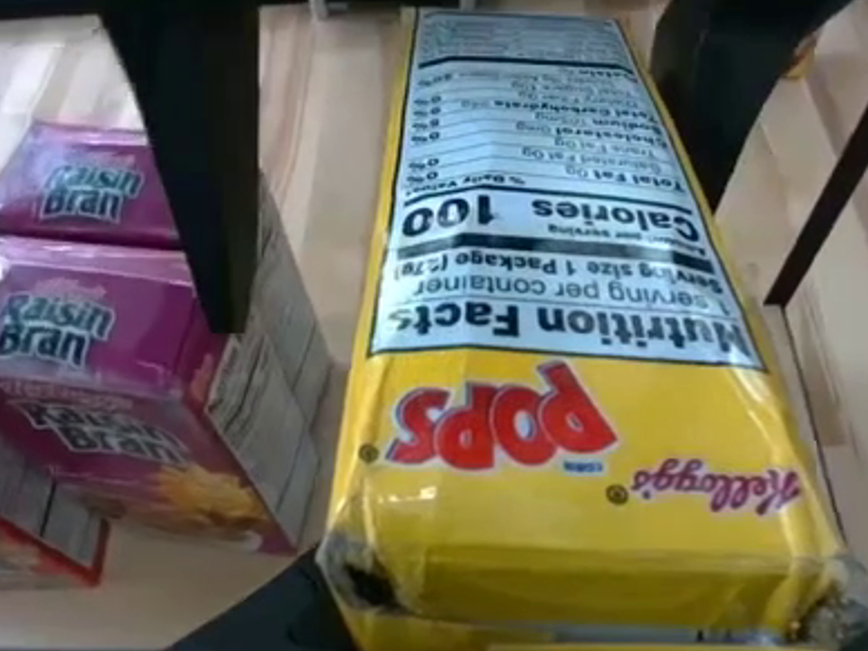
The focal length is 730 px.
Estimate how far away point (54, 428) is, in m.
0.200
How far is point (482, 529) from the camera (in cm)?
5.7
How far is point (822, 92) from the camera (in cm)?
44.6
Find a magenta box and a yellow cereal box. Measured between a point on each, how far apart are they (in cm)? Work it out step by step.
Magenta box: pixel (137, 399), depth ≈ 17.2 cm
Yellow cereal box: pixel (576, 508), depth ≈ 5.8 cm
Difference across the image ≈ 8.7 cm
Depth difference = 17.2 − 5.8 = 11.4 cm
Total distance = √(difference across the image² + depth difference²) = √(8.7² + 11.4²) = 14.3 cm
